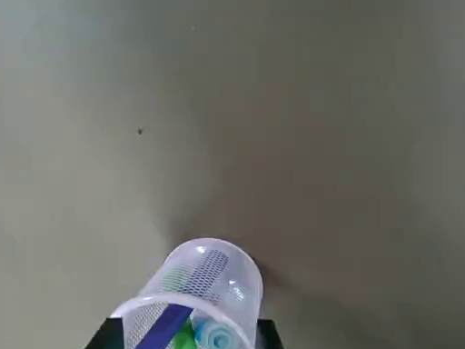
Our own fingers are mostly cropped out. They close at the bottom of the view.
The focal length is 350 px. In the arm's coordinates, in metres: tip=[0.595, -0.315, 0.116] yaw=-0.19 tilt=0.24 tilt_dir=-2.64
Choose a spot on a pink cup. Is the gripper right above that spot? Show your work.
Pink cup: pixel (237, 279)
Spot straight below the gripper: (207, 296)
Gap right in the picture ≈ 0.012 m
Gap up in the picture ≈ -0.006 m (measured in the arm's xy plane; from this camera angle, the point appears above the landing spot)
Picture right, in the arm's axes = (cos(yaw), sin(yaw)) = (cos(-0.19), sin(-0.19)) = (0.982, -0.189)
Picture up, in the arm's axes = (-sin(yaw), cos(yaw)) = (0.189, 0.982)
Move = gap right × picture right + gap up × picture up = 0.012 × (0.982, -0.189) + (-0.006) × (0.189, 0.982) = (0.011, -0.008) m
New position = tip + move = (0.595, -0.315) + (0.011, -0.008) = (0.606, -0.323) m
Length of the move = √(0.011² + (-0.008)²) = 0.014 m
Lined up (within 0.02 m)? 0.014 < 0.02, so yes
